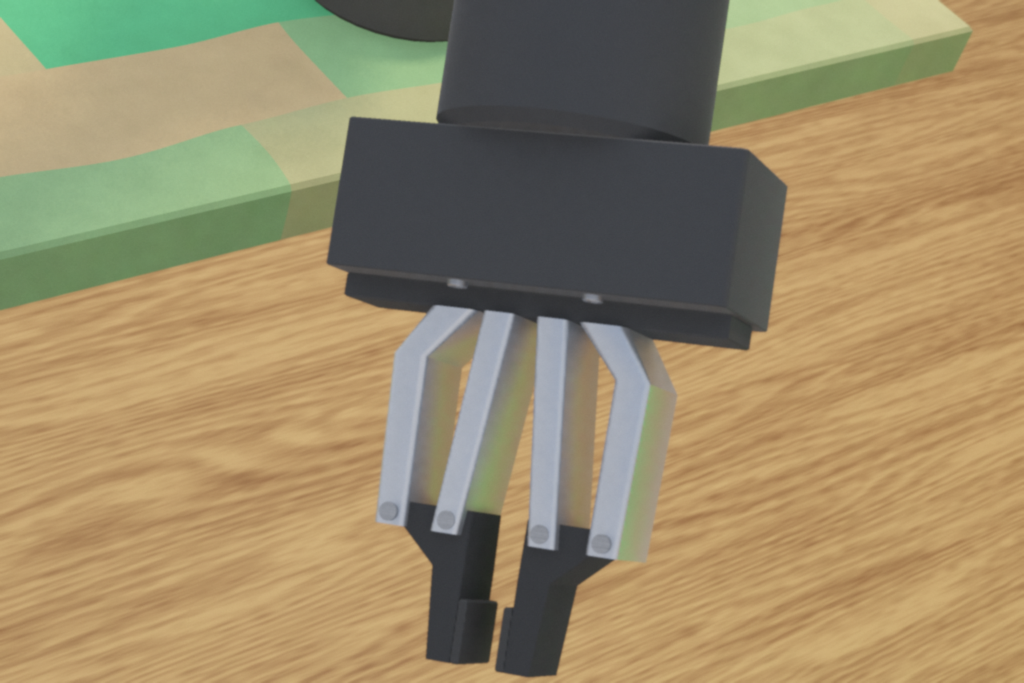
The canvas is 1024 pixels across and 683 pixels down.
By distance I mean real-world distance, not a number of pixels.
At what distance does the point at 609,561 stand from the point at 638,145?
0.326 ft

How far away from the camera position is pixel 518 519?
6.535ft

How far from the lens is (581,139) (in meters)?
0.475

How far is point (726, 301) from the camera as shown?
460 mm

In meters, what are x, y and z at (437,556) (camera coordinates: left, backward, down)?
(0.018, -0.486, 0.051)

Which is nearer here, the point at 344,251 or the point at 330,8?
the point at 344,251

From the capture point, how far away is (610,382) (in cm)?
218.0

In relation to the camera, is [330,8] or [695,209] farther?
[330,8]

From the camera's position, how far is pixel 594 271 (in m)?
0.470

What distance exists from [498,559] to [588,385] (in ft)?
4.802

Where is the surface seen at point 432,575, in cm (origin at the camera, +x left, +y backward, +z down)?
(1.9, -48.6, 5.5)

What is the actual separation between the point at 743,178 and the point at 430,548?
114 mm

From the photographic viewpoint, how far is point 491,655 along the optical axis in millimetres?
1855

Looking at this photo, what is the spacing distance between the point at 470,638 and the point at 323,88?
1.428 feet

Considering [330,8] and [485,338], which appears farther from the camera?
[330,8]

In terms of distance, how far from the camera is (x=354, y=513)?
1.939m

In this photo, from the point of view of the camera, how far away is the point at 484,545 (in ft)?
1.622

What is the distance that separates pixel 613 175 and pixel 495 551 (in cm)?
9.8

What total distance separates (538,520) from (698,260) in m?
0.071

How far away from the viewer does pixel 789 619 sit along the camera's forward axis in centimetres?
199.1

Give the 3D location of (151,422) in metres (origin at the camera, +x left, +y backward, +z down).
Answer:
(0.343, -1.955, 0.077)
